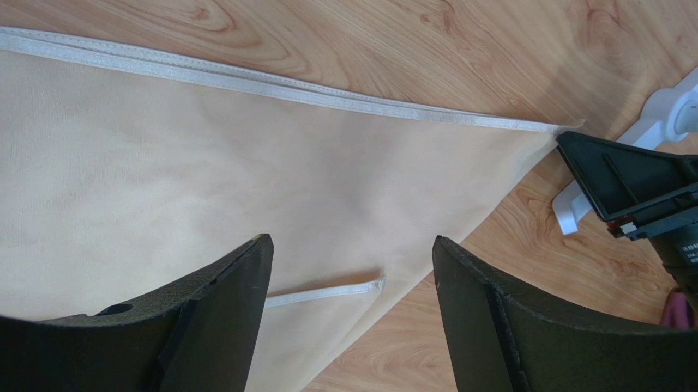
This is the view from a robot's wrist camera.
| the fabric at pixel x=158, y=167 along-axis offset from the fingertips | 3.1 inches |
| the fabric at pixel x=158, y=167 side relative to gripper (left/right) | left |
